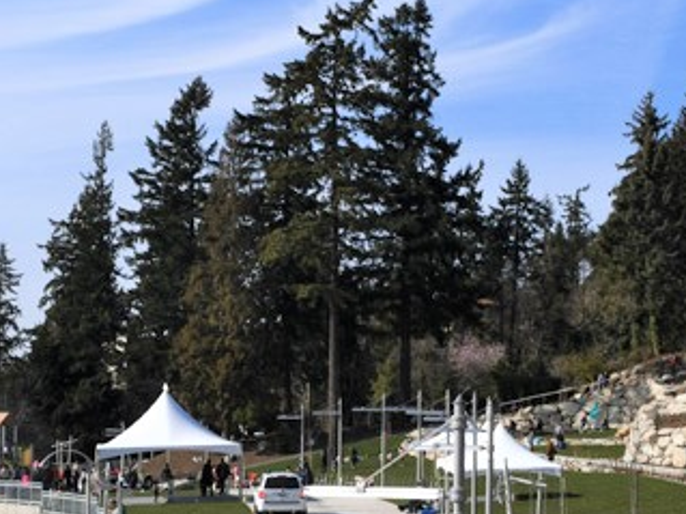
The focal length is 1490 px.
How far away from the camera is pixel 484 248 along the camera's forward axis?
79706 mm

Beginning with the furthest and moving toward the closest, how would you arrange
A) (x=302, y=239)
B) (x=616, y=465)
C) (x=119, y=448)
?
(x=302, y=239) > (x=616, y=465) > (x=119, y=448)

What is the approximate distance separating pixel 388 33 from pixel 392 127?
4.69 meters

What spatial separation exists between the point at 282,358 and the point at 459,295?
1105 centimetres

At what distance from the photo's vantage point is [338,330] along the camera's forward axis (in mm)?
71993

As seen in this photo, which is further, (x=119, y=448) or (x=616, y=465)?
(x=616, y=465)

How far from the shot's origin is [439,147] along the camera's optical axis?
236 ft

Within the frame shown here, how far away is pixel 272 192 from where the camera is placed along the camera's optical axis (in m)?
70.2

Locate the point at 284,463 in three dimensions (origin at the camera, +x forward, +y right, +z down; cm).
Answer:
(6339, -249, 886)

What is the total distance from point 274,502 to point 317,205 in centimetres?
3169

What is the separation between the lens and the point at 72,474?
57.8 m

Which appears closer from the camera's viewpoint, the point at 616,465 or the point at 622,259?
the point at 616,465

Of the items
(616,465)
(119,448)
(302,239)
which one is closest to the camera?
(119,448)

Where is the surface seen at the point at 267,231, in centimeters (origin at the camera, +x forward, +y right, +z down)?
(7660, -387, -132)

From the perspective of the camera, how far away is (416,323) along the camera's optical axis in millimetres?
71879

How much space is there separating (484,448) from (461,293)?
1879 inches

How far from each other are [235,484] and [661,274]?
89.6 feet

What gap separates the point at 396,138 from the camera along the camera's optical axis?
232 ft

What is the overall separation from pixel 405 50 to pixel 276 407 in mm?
20630

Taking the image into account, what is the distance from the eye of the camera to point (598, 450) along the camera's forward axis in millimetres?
60997

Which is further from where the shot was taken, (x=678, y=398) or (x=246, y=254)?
(x=246, y=254)

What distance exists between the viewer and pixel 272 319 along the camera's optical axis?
76.5 meters

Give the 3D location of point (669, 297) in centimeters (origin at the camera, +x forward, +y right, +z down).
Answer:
(7282, 1596, 201)
